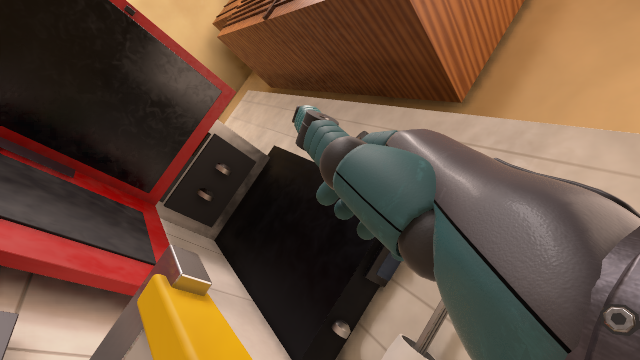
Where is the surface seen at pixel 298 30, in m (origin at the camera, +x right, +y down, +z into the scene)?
(-0.103, -0.718, 1.417)

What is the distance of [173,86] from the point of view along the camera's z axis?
0.927 meters

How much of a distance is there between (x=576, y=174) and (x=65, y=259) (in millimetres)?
1001

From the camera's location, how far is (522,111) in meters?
1.023

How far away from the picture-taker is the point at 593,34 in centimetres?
99.7

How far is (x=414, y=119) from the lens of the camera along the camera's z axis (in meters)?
1.049

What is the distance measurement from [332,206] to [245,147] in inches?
20.37

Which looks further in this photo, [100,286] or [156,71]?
[156,71]

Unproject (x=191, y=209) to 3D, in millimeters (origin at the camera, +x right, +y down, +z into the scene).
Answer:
(-502, 115, 1154)

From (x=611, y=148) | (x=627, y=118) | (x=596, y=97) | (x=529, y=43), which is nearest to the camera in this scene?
(x=611, y=148)

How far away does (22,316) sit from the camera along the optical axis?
1.334 ft

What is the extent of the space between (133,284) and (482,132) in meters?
0.923

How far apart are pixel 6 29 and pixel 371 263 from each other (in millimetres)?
1047

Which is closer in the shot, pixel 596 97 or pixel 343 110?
pixel 596 97

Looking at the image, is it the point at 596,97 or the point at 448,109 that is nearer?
the point at 596,97

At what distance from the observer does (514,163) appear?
2.475 ft

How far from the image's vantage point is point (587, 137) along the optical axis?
26.73 inches

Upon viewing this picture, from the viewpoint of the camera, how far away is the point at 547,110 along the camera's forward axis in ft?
3.182

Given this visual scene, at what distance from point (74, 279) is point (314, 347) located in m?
0.530

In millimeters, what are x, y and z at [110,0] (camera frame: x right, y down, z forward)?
(-561, -480, 790)

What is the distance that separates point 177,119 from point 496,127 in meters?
0.971

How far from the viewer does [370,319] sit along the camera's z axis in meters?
0.794

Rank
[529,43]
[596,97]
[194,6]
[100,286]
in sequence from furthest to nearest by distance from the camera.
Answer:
[194,6], [529,43], [596,97], [100,286]
